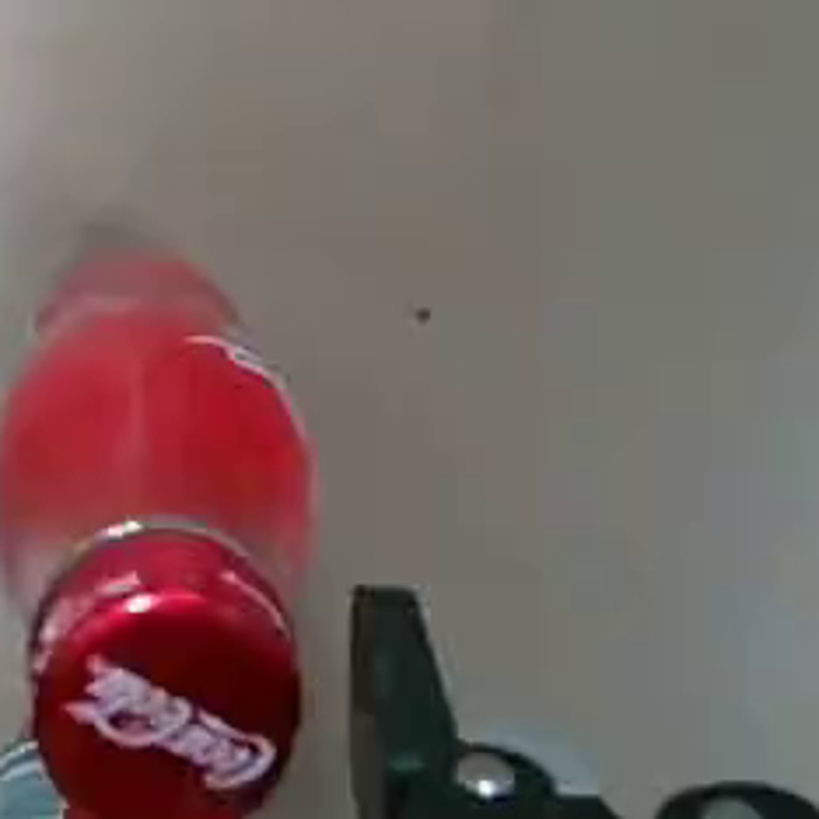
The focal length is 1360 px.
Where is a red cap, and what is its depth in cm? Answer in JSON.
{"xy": [162, 645], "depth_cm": 13.4}
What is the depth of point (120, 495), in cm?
16.3
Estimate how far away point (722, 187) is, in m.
0.321
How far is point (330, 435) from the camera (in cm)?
32.0
